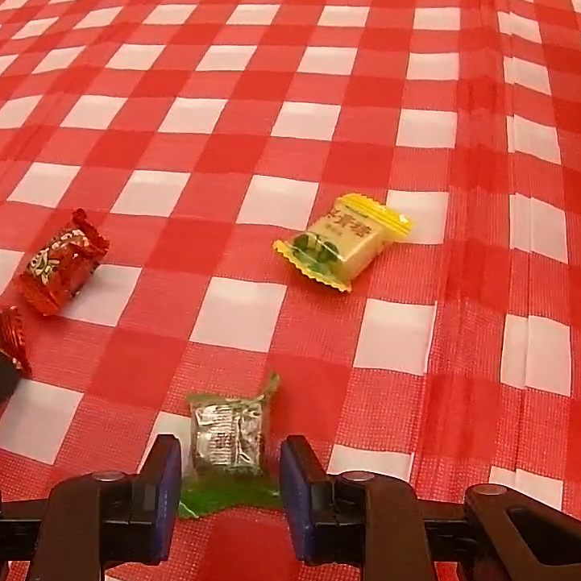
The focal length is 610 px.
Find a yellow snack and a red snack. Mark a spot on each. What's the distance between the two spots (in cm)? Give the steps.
Yellow snack: at (358, 226), depth ~ 21.1 cm
Red snack: at (72, 255), depth ~ 22.2 cm
Offset across the image ~ 10.6 cm
Depth offset = 22.2 - 21.1 = 1.1 cm
Straight-line distance = sqrt(offset across the image**2 + depth offset**2) = sqrt(10.6**2 + 1.1**2) = 10.7 cm
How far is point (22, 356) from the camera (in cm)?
20.9
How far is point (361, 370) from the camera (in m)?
0.189
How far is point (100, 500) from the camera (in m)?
0.088
